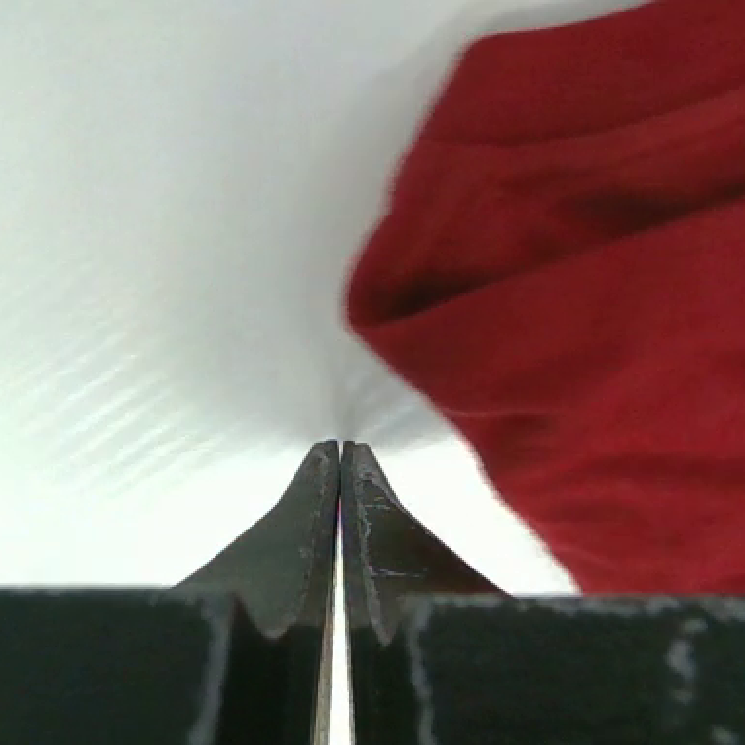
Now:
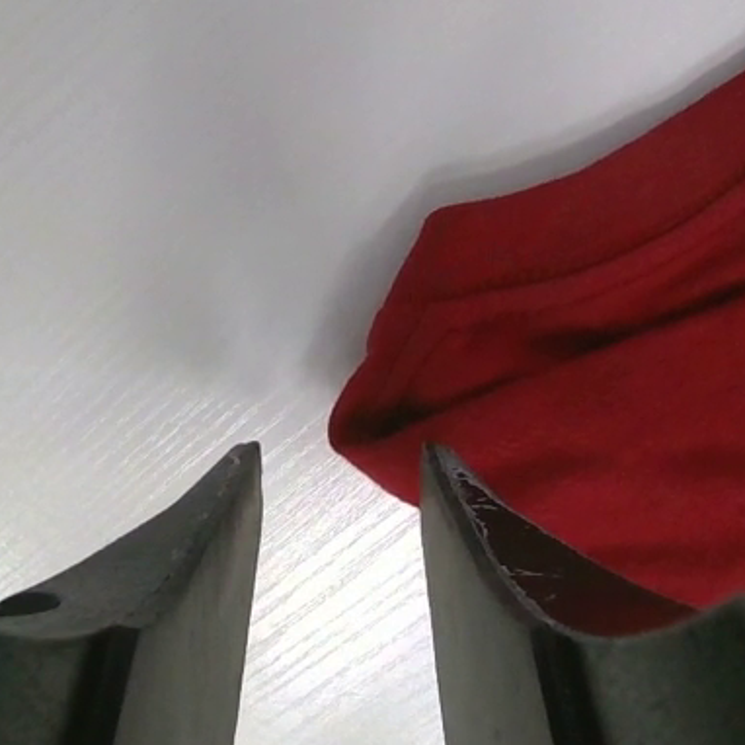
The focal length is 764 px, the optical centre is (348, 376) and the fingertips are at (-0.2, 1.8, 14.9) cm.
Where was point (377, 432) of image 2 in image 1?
[391, 306]
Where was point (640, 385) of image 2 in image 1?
[692, 267]
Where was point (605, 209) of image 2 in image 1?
[669, 53]
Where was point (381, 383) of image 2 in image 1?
[400, 244]
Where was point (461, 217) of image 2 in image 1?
[505, 49]
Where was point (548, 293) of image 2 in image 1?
[598, 149]
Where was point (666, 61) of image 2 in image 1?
out of view
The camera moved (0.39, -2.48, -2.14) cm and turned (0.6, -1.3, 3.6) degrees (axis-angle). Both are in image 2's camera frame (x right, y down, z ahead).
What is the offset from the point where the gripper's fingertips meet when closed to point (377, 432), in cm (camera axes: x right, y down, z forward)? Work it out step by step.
Same point in image 1: (391, 306)
Lens distortion: small
With the camera's turn undone = (391, 306) rotated by (-0.6, 1.3, -3.6) degrees = (404, 311)
Parallax in y = 311 − 432 = -121 px
Pixels from centre = 311 − 376 = -65 px
Depth = (focal length × move down − pixels from centre × move ahead) ÷ parallax = (764 × (-2.48) − (-65) × (-2.14)) ÷ (-121) = (-1894.72 − 139.1) ÷ (-121) = -2033.82 ÷ (-121) = 16.8 cm
Right of the camera = (x − centre x) × depth ÷ focal length = (377 − 348) × 16.8 ÷ 764 = 0.6 cm
Down from the camera = (y − centre y) × depth ÷ focal length = (432 − 376) × 16.8 ÷ 764 = 1.2 cm
From the fingertips = (right, down, depth) − fingertips = (0.6, 1.2, 16.8) − (-0.2, 1.8, 14.9) = (0.8, -0.6, 1.9) cm
Between the fingers? no
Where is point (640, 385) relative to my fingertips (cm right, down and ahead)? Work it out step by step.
Same point in image 1: (692, 267)
Lens distortion: small
With the camera's turn undone = (692, 267) rotated by (-0.6, 1.3, -3.6) degrees = (705, 252)
Parallax in y = 252 − 385 = -133 px
Pixels from centre = 252 − 376 = -124 px
Depth = (focal length × move down − pixels from centre × move ahead) ÷ parallax = (764 × (-2.48) − (-124) × (-2.14)) ÷ (-133) = (-1894.72 − 265.36) ÷ (-133) = -2160.08 ÷ (-133) = 16.2 cm
Right of the camera = (x − centre x) × depth ÷ focal length = (640 − 348) × 16.2 ÷ 764 = 6.2 cm
Down from the camera = (y − centre y) × depth ÷ focal length = (385 − 376) × 16.2 ÷ 764 = 0.2 cm
From the fingertips = (right, down, depth) − fingertips = (6.2, 0.2, 16.2) − (-0.2, 1.8, 14.9) = (6.4, -1.6, 1.3) cm
Between the fingers? no
